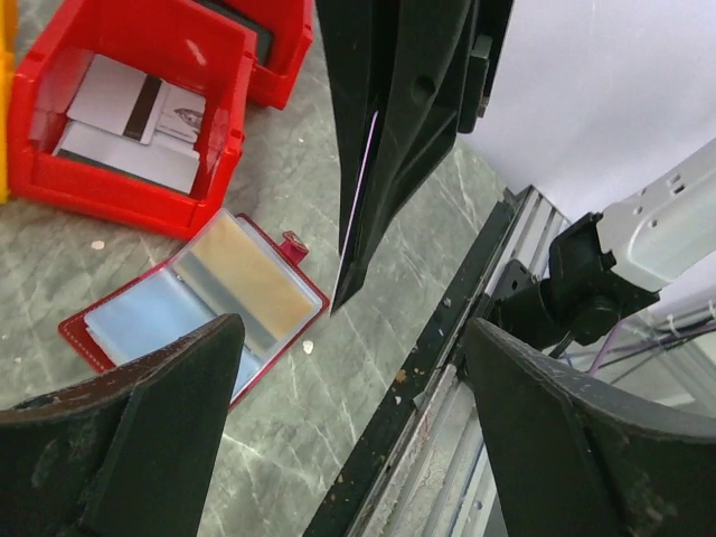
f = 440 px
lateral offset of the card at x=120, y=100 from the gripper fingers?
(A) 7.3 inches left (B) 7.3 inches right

A

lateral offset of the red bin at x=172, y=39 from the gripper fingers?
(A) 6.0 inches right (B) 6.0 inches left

B

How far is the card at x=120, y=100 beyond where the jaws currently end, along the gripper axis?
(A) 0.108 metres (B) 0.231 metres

B

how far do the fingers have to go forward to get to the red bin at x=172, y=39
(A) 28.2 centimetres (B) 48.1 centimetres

A

